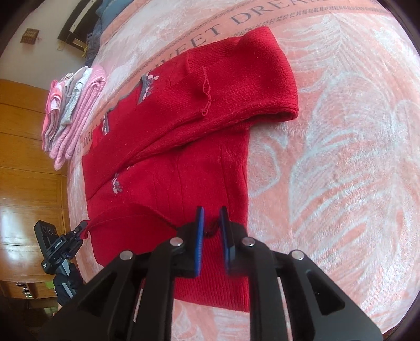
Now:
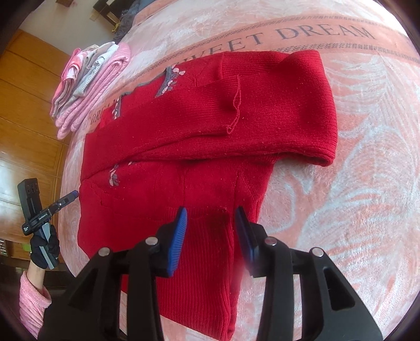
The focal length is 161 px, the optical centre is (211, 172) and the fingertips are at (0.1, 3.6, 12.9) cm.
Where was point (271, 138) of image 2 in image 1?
[239, 108]
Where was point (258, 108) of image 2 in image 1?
[225, 88]
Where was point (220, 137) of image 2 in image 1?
[198, 121]
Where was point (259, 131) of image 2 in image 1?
[229, 107]
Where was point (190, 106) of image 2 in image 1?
[168, 103]
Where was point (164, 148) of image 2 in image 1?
[154, 144]
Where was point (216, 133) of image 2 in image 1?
[194, 118]
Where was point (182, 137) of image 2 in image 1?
[167, 130]
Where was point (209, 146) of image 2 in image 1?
[191, 130]
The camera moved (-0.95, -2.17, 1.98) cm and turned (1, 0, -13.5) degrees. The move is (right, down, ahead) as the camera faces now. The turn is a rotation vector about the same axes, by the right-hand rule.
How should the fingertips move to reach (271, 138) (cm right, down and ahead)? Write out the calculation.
Same point in image 1: (239, 108)
Lens distortion: small
Corrected for the turn = (239, 108) rotated by (-1, 0, 13.5) degrees = (253, 119)
Shift in y = 119 − 138 = -19 px
Pixels from centre = 119 − 172 = -53 px
Depth = (focal length × move down − pixels from centre × move ahead) ÷ shift = (161 × (-2.17) − (-53) × 1.98) ÷ (-19) = (-349.37 − (-104.94)) ÷ (-19) = -244.43 ÷ (-19) = 12.9 cm
Right of the camera ≈ 5.1 cm
Down from the camera ≈ -2.8 cm
From the fingertips = (right, down, depth) − fingertips = (5.1, -2.8, 12.9) − (0.1, 3.6, 12.9) = (5.0, -6.4, 0.0) cm
Would closing now pinch that exact spot? no
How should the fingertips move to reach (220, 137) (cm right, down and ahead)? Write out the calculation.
Same point in image 1: (198, 121)
Lens distortion: too large to triangulate
Estimated depth ≈ 15.2 cm
Right of the camera = (x − centre x) × depth ÷ focal length = (220 − 211) × 15.2 ÷ 161 = 0.8 cm
Down from the camera = (y − centre y) × depth ÷ focal length = (137 − 172) × 15.2 ÷ 161 = -3.3 cm
From the fingertips = (right, down, depth) − fingertips = (0.8, -3.3, 15.2) − (0.1, 3.6, 12.9) = (0.7, -6.9, 2.3) cm
Would closing now pinch that exact spot? no
